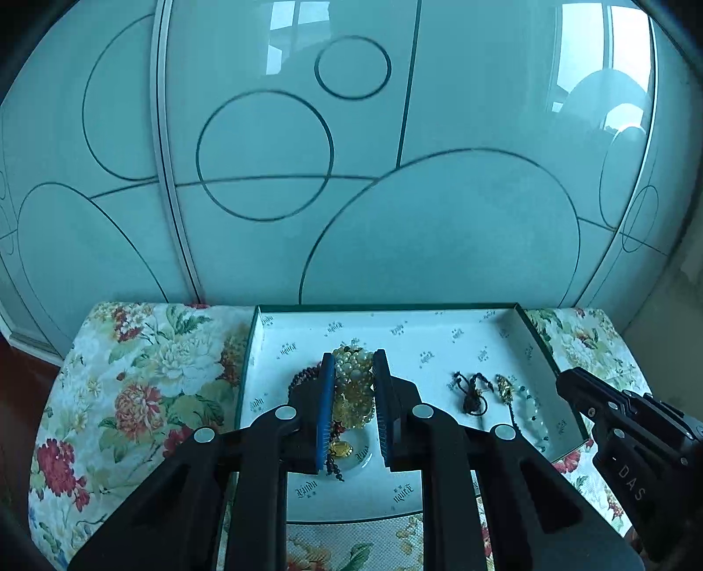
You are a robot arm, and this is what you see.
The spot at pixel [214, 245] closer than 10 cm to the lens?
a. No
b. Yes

a. No

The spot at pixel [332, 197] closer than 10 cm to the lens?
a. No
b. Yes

a. No

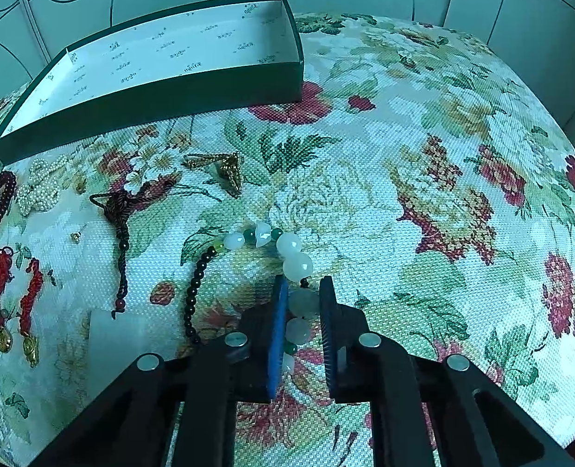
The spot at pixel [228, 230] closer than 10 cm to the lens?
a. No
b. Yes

a. No

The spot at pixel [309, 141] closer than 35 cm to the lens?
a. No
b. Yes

b. Yes

